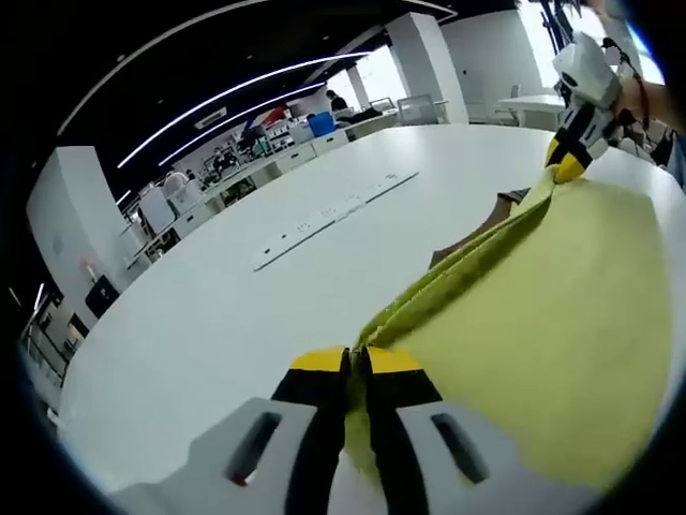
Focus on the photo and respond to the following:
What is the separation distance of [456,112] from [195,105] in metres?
5.097

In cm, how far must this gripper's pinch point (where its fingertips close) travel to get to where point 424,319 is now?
4.8

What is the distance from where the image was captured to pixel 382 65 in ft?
13.440

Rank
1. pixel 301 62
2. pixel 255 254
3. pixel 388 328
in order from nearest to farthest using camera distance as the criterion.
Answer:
pixel 388 328 → pixel 255 254 → pixel 301 62

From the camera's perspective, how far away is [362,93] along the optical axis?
5.111m

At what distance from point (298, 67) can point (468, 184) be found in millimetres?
5679

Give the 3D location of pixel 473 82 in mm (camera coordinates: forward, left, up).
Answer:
(3212, -2488, 3557)

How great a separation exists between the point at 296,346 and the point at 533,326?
16.2 cm

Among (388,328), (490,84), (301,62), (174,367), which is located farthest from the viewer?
(301,62)

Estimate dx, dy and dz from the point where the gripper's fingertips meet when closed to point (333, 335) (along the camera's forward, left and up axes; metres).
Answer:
(0.031, 0.012, -0.008)

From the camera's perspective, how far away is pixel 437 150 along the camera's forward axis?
0.426 m

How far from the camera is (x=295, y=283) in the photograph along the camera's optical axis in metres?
0.221

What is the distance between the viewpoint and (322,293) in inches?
7.73

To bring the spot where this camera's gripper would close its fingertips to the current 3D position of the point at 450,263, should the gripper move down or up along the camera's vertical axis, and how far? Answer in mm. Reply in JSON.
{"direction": "up", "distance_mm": 44}

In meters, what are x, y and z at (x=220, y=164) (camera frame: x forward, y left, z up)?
(4.380, 3.133, 2.080)

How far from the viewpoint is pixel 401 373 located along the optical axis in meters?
0.083

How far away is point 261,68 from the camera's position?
328.6 cm

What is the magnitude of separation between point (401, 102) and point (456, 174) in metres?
2.784

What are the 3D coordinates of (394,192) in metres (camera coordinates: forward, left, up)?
(0.317, -0.060, 0.088)

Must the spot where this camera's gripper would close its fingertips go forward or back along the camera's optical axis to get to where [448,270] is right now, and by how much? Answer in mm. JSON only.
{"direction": "forward", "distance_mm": 21}

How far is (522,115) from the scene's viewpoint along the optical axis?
55.94 inches

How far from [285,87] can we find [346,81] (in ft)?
5.744

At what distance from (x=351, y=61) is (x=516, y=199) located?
678.9cm

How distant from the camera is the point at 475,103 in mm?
3519

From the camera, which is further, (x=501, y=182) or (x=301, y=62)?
(x=301, y=62)

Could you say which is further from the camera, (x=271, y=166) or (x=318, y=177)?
(x=271, y=166)

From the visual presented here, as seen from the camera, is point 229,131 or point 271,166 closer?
point 271,166
